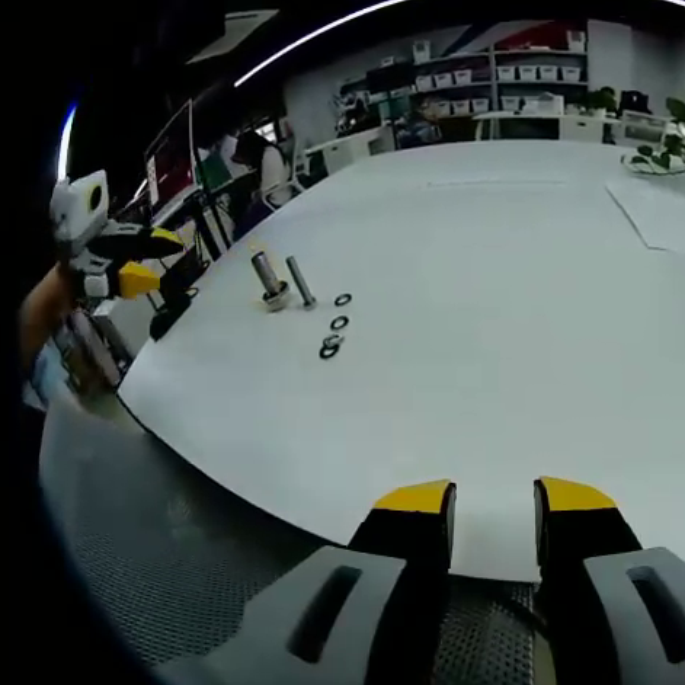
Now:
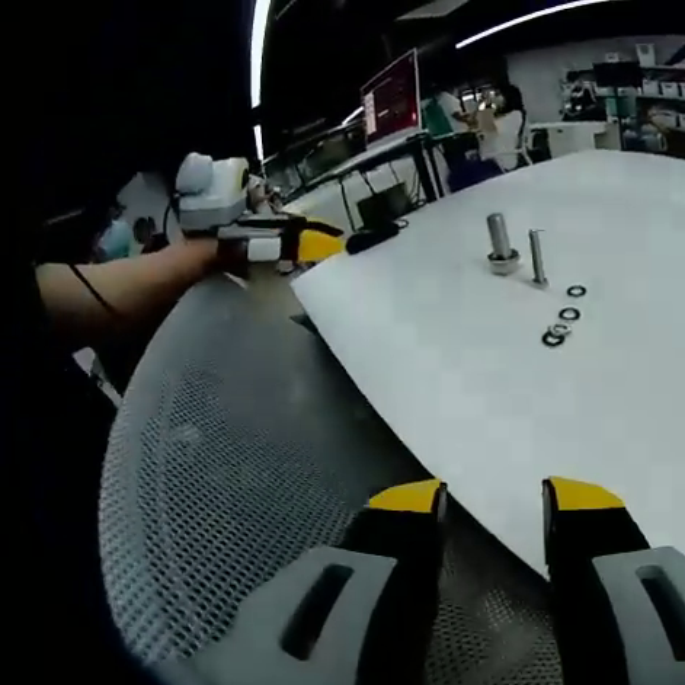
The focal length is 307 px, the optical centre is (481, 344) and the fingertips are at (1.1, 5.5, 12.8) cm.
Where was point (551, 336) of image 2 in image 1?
[327, 349]
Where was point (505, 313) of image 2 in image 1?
[284, 344]
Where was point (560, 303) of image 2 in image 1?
[330, 316]
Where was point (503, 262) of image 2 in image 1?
[276, 297]
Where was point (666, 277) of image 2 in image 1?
[428, 255]
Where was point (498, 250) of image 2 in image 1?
[269, 288]
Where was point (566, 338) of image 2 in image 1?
[340, 345]
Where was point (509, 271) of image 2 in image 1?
[283, 304]
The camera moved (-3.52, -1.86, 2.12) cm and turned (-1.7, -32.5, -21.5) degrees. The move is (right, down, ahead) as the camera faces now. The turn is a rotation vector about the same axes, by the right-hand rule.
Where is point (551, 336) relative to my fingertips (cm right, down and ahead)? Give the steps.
Same point in image 1: (327, 349)
Lens distortion: too large to triangulate
Estimated depth: about 24.4 cm
Right of the camera = (x - centre x) * depth / focal length = (551 - 481) * 24.4 / 307 = 5.6 cm
Down from the camera = (y - centre y) * depth / focal length = (336 - 344) * 24.4 / 307 = -0.6 cm
Offset = (right, down, depth) - fingertips = (5.6, -0.6, 24.4) - (1.1, 5.5, 12.8) = (4.5, -6.1, 11.6) cm
If I closed now, would that point be between the fingertips? no
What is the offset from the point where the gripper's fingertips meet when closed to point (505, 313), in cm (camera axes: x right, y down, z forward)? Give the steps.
Same point in image 1: (284, 344)
Lens distortion: too large to triangulate
Estimated depth: about 28.1 cm
Right of the camera = (x - centre x) * depth / focal length = (505 - 481) * 28.1 / 307 = 2.2 cm
Down from the camera = (y - centre y) * depth / focal length = (313 - 344) * 28.1 / 307 = -2.8 cm
Offset = (right, down, depth) - fingertips = (2.2, -2.8, 28.1) - (1.1, 5.5, 12.8) = (1.1, -8.3, 15.3) cm
If I closed now, would that point be between the fingertips? no
